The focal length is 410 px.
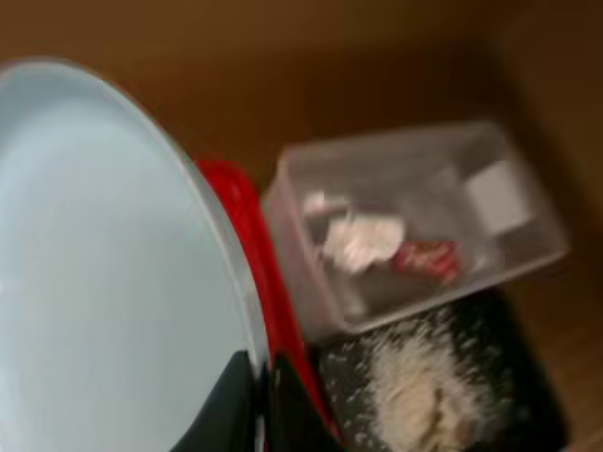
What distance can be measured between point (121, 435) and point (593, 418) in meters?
0.580

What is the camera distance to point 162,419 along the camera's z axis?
5.06 inches

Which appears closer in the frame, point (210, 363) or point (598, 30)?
point (210, 363)

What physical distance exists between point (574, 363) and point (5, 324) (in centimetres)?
61.4

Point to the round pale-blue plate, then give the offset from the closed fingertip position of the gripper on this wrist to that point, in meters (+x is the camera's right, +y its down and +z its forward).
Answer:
[77,276], offset (-0.076, -0.014, 0.054)

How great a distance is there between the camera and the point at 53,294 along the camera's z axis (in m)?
0.156

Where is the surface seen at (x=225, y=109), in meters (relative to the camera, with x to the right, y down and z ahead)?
(-0.095, -0.145, 0.502)

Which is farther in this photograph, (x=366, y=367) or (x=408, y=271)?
(x=408, y=271)

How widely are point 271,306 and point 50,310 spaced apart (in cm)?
27.2

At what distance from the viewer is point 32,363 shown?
162 mm

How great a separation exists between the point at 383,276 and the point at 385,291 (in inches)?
0.69

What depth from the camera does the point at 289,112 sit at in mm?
535

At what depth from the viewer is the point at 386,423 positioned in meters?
0.419

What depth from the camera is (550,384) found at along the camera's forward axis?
1.564 feet

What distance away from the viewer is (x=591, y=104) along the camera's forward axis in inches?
25.39

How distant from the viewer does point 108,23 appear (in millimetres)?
434

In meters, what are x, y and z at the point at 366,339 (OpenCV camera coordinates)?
(0.069, 0.122, 0.447)
